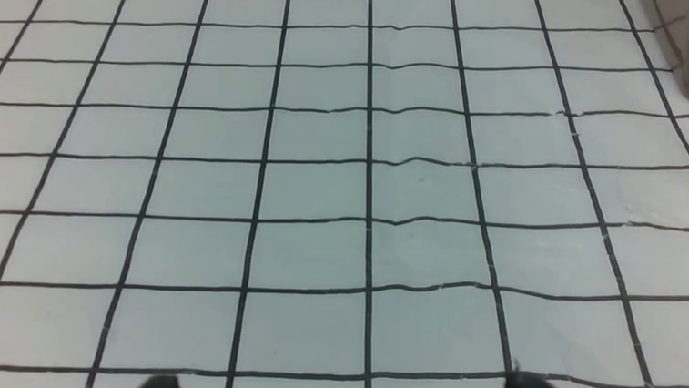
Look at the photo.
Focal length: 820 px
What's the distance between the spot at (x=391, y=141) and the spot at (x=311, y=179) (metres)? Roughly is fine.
I'd say 0.05 metres.
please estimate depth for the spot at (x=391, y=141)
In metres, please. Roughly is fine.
Its depth is about 0.38 metres.
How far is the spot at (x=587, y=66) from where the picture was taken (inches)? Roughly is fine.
17 inches, roughly.
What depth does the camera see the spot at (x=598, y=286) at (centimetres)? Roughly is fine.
Roughly 32 centimetres.
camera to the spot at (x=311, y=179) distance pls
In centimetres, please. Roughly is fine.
36 centimetres or so.
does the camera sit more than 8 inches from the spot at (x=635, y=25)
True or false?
True.
